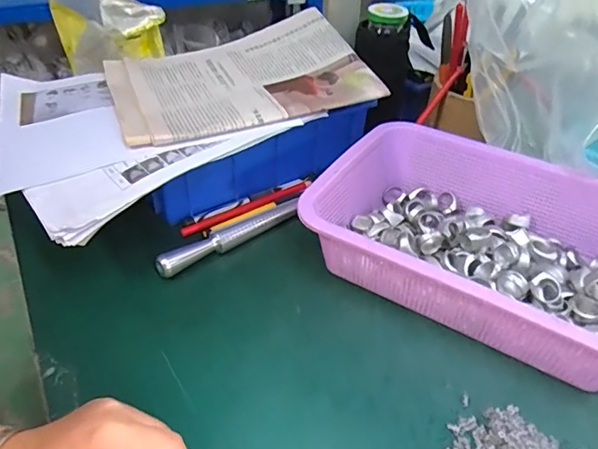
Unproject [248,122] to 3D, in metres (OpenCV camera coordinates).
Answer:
(-0.051, -0.104, 0.499)

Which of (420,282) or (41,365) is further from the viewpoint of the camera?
(420,282)

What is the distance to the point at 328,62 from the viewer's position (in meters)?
0.58

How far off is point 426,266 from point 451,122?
11.80 inches

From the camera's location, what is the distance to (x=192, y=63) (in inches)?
24.35

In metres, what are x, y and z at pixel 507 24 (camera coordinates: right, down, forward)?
(0.255, -0.245, 0.597)

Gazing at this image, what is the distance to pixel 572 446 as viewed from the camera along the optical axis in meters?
0.36

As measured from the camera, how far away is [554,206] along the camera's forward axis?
1.650 feet

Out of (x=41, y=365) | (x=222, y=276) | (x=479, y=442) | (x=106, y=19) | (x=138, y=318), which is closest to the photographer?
(x=479, y=442)

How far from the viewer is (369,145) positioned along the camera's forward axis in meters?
0.52

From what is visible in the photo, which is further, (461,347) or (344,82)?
(344,82)

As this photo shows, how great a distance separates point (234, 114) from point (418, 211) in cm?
22.0

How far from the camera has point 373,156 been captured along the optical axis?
0.52m

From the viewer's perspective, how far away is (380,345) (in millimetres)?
418

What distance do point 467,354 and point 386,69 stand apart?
369mm

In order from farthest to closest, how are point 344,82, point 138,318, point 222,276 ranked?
point 344,82
point 222,276
point 138,318

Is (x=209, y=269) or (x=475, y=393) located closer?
(x=475, y=393)

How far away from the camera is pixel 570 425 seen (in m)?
0.37

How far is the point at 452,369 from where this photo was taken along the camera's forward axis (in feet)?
1.31

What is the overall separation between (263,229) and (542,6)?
50.0 centimetres

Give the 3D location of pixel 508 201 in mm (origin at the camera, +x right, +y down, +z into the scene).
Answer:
(224, -25, 523)

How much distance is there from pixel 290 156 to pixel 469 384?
30.4cm

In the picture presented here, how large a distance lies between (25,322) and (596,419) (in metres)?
1.41
